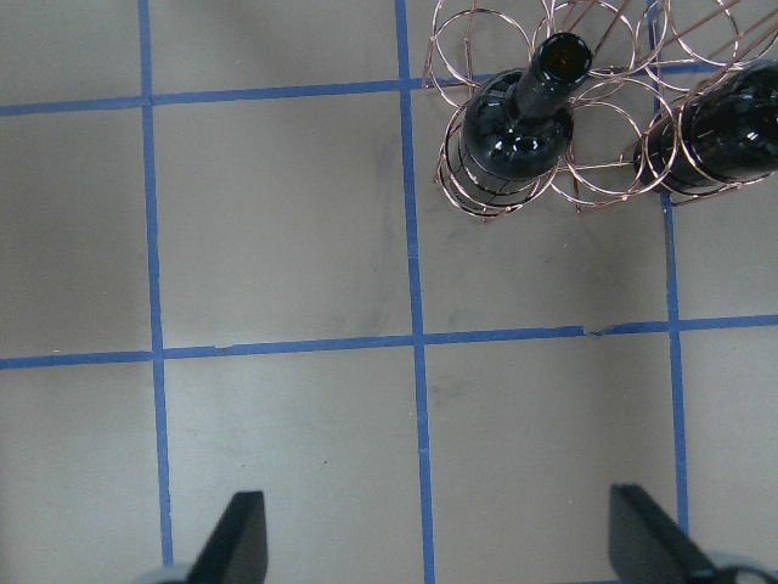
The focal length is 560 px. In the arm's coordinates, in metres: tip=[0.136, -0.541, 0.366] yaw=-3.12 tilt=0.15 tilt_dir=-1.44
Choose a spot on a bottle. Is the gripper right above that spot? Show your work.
Bottle: pixel (517, 127)
Spot straight below the gripper: (413, 377)
Offset right in the picture ≈ 0.063 m
Offset up in the picture ≈ 0.168 m
Picture right, in the arm's axes = (cos(yaw), sin(yaw)) = (cos(-3.12), sin(-3.12)) = (-1.000, -0.022)
Picture up, in the arm's axes = (-sin(yaw), cos(yaw)) = (0.022, -1.000)
Move = offset right × picture right + offset up × picture up = 0.063 × (-1.000, -0.022) + 0.168 × (0.022, -1.000) = (-0.059, -0.169) m
Target = tip + move = (0.136, -0.541) + (-0.059, -0.169) = (0.077, -0.710) m
Length of the move = √((-0.059)² + (-0.169)²) = 0.179 m
Lined up (within 0.02 m)? 0.179 ≥ 0.02, so no
